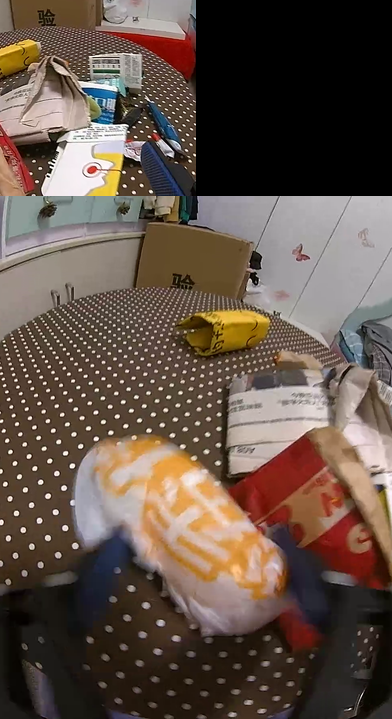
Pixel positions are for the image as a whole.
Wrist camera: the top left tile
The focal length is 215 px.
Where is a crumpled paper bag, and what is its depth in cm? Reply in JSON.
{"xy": [51, 94], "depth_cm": 23.0}
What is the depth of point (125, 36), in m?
1.467
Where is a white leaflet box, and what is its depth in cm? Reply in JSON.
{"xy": [117, 68], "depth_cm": 29.5}
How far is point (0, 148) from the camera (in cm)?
15.7
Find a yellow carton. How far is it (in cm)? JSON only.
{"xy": [10, 59], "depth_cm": 34.6}
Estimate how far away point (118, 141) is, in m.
0.168
